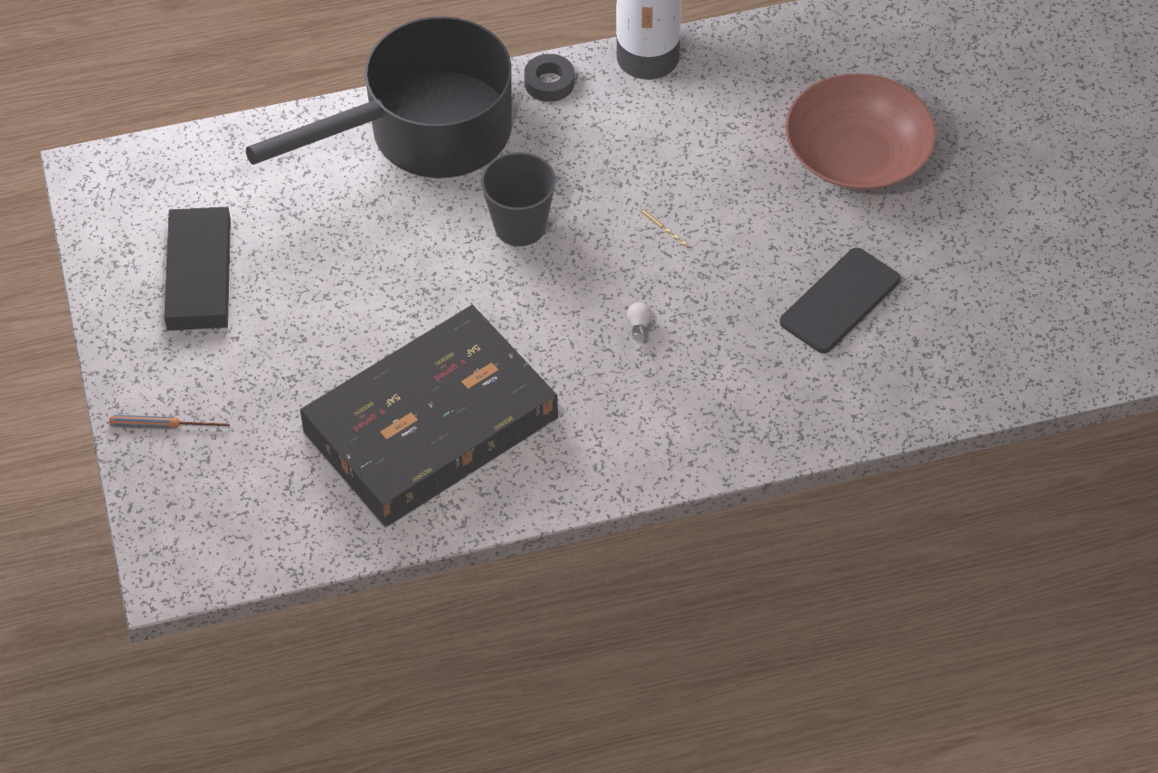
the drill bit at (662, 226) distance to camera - 2.9 meters.
